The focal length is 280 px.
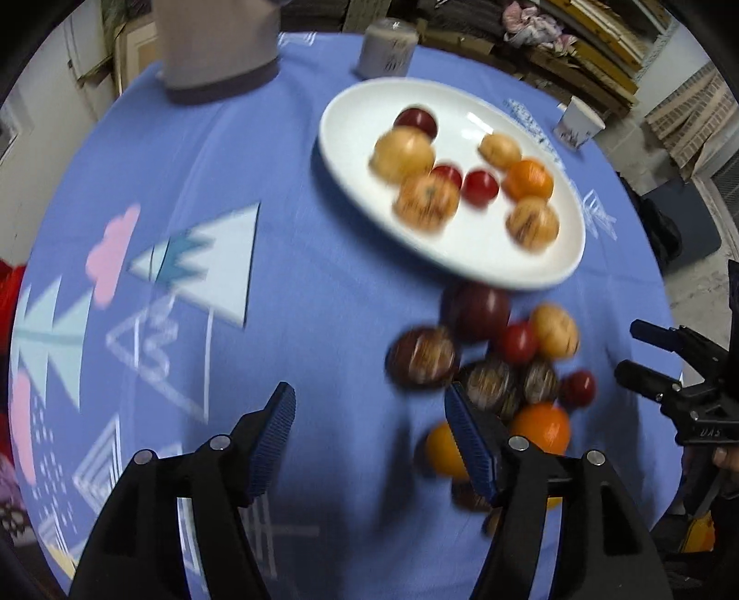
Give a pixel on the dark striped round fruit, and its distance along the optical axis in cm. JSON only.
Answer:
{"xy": [423, 356], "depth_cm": 15.3}

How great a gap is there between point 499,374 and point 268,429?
0.135 m

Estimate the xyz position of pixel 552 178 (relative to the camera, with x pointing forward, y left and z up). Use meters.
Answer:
(0.204, -0.170, 0.127)

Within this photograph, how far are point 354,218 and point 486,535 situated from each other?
0.247 metres

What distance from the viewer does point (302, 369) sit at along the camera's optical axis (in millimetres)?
158

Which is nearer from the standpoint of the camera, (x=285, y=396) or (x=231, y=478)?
(x=231, y=478)

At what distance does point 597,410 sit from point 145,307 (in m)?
0.376

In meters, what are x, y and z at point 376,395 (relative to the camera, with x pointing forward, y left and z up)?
(0.162, -0.003, -0.047)

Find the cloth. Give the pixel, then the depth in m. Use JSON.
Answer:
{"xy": [346, 339], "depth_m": 0.169}

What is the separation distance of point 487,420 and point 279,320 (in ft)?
0.416

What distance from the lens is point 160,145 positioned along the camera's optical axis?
189 mm

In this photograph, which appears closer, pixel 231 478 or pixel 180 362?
pixel 231 478

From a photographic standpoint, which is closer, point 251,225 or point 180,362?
point 180,362

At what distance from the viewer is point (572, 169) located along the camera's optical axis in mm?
306

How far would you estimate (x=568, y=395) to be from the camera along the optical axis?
174 millimetres

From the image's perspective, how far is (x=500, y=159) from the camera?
8.95 inches

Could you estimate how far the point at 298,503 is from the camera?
0.133 m

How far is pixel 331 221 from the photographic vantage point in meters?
0.192

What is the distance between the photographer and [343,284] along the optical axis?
0.179m
